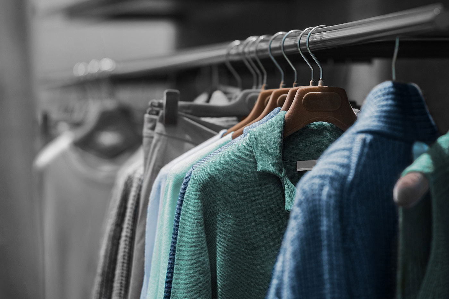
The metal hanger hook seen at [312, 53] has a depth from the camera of eighty-six centimetres.
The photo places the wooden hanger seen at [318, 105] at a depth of eighty-four centimetres.
